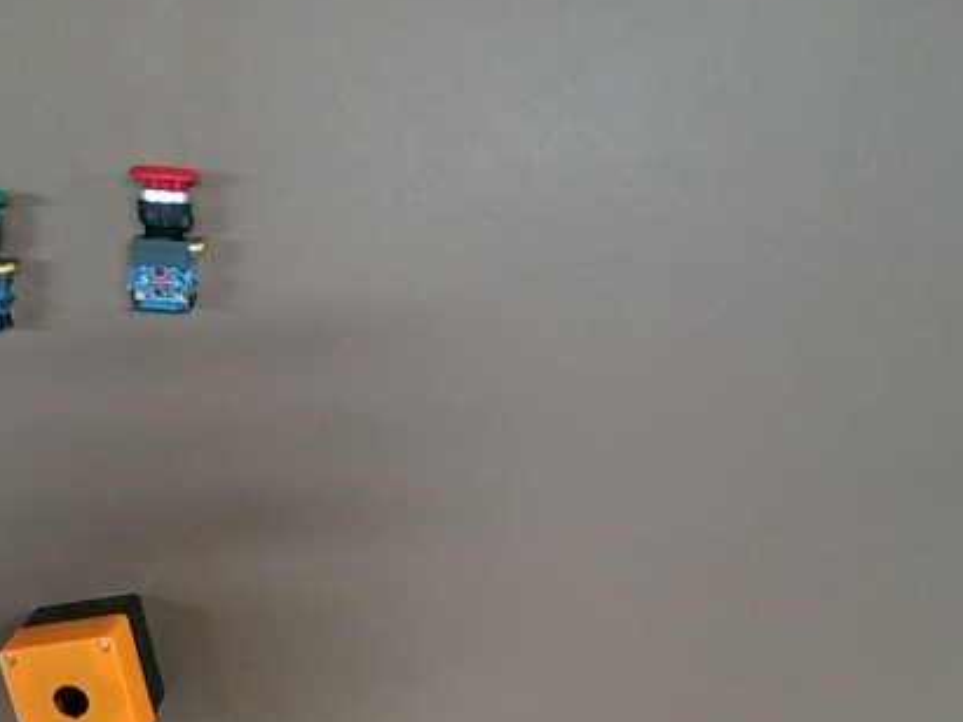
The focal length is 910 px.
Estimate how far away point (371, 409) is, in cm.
55.3
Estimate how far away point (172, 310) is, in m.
0.52
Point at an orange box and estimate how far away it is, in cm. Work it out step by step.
Location: (80, 673)
Endpoints: (13, 698), (156, 662)
Size in the image = sqrt((156 - 13)^2 + (698 - 662)^2) = 147 px
Real size: about 8.9 cm
Distance = focal length * real size / size in the image = 910 * 8.9 / 147 = 55.1 cm
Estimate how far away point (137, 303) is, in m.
0.51
